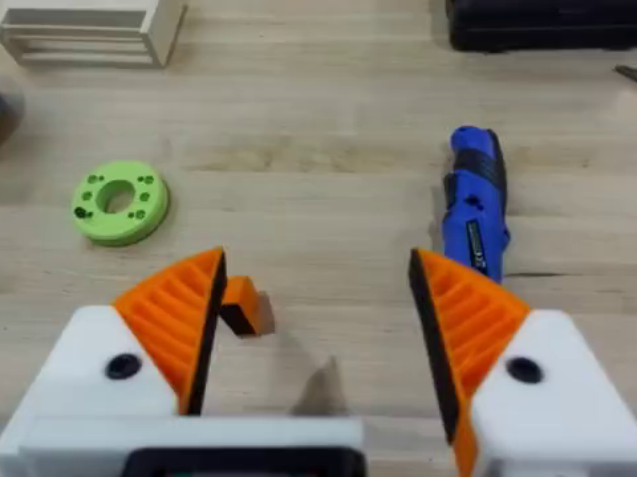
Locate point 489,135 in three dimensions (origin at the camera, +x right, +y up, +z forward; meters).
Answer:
(0.157, 0.095, 0.449)

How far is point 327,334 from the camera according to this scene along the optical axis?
412 millimetres

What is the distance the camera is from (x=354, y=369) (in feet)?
1.307

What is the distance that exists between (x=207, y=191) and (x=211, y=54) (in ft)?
0.617

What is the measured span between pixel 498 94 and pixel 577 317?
0.244 metres

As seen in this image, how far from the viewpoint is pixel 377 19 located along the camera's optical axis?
0.572 m

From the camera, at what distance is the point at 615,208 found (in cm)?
44.7

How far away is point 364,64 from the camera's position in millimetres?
543

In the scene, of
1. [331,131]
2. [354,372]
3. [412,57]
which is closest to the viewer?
[354,372]

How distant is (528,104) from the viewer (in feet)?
1.656

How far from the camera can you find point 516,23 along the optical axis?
0.504 metres

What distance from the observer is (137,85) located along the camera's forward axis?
54.8 centimetres

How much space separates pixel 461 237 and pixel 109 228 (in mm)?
313

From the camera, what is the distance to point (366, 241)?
1.468ft

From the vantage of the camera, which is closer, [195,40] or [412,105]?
[412,105]

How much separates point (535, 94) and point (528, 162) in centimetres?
8.7

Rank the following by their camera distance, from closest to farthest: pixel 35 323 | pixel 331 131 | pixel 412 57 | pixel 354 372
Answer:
pixel 354 372 < pixel 35 323 < pixel 331 131 < pixel 412 57

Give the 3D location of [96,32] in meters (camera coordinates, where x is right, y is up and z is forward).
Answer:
(-0.248, 0.231, 0.534)

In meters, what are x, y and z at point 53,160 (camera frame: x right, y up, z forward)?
(-0.280, 0.082, 0.507)

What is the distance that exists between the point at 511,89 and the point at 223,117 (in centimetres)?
30.8

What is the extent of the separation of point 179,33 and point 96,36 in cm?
9.5

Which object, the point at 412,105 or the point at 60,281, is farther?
the point at 412,105

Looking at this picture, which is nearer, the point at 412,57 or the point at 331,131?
the point at 331,131
